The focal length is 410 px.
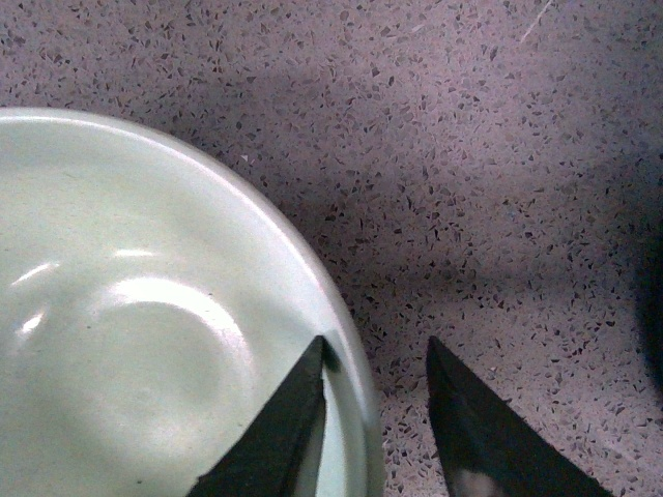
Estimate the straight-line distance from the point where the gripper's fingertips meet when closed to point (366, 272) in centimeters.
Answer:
3.4

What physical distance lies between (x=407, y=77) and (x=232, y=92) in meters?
0.06

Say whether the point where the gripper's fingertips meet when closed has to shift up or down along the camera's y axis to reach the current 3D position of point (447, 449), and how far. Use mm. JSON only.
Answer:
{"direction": "down", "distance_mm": 18}

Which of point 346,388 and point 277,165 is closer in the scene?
point 346,388

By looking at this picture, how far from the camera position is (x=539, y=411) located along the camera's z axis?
0.13 meters

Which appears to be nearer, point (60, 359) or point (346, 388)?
point (346, 388)

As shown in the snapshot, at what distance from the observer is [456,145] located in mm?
132

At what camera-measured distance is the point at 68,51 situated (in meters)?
0.13

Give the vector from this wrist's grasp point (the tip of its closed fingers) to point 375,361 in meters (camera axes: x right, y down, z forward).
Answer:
(0.006, 0.011, 0.028)

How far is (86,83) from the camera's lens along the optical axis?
0.438ft

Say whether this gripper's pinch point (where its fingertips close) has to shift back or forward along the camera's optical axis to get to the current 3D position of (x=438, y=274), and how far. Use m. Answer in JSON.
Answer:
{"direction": "forward", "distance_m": 0.029}

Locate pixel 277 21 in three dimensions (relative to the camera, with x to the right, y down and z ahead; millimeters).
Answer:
(-18, -76, 135)

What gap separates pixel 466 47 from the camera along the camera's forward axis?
0.440 feet

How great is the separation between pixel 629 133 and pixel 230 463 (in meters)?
0.15

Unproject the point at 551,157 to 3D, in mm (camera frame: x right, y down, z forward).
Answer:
(71, -31, 132)

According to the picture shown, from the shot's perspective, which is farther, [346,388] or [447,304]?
[447,304]

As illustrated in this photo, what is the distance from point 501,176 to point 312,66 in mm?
71

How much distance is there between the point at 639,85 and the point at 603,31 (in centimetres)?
2.1

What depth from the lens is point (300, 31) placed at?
13.4cm

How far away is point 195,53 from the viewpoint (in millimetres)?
134

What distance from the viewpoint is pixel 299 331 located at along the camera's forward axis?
0.11 m

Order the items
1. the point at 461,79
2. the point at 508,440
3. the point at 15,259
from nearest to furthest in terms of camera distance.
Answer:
the point at 508,440 → the point at 15,259 → the point at 461,79

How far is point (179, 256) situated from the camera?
0.12 m

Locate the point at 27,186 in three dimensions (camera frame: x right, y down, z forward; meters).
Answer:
(-0.070, -0.015, 0.094)

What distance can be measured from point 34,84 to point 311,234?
103 mm

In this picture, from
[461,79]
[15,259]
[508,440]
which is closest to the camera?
[508,440]

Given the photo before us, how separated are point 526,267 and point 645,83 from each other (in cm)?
7.3
